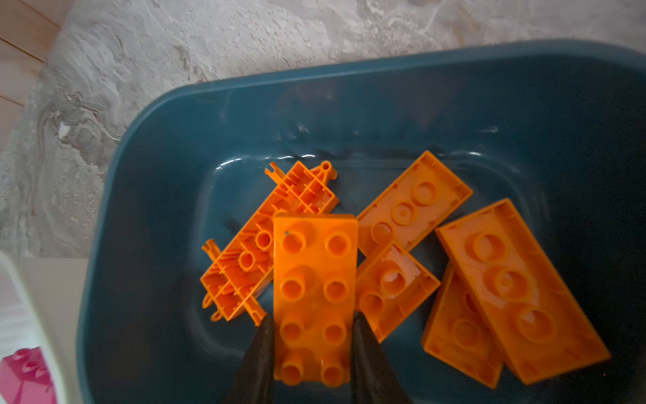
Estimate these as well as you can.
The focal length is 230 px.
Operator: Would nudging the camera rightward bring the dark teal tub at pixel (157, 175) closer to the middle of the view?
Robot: no
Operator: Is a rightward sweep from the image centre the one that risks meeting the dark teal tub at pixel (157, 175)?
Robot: no
